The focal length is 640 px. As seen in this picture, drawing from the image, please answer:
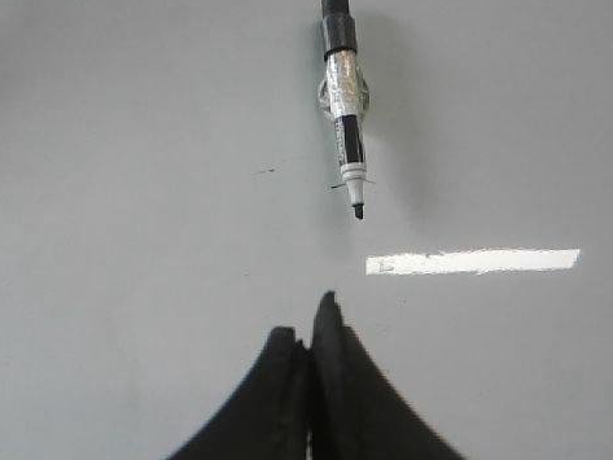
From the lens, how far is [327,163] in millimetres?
375

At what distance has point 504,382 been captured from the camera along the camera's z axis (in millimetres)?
351

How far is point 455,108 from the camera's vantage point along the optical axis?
1.236 ft

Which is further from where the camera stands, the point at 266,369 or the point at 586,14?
the point at 586,14

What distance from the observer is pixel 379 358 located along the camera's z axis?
357 millimetres

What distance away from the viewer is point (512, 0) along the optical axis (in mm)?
381

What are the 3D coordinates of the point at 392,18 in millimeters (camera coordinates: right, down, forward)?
(51, -126, 382)

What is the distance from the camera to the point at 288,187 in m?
0.374

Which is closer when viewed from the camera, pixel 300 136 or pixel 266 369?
pixel 266 369

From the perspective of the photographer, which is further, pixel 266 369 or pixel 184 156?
pixel 184 156

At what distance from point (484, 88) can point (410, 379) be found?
0.174 m

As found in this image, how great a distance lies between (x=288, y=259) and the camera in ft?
1.207

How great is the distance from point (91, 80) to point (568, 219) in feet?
0.954

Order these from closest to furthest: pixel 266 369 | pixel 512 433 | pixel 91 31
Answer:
pixel 266 369 < pixel 512 433 < pixel 91 31

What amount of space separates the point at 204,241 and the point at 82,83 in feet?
0.398

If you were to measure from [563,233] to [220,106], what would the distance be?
8.33 inches

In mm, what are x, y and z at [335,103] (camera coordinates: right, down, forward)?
(15, -67, 337)

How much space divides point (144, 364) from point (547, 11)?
312 mm

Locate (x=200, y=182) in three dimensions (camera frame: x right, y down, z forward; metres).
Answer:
(-0.063, -0.028, 0.377)

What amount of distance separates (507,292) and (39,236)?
27.1 cm

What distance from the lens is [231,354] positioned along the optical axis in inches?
14.21

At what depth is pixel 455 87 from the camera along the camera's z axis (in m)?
0.378

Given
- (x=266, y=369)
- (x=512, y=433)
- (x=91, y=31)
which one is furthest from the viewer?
(x=91, y=31)
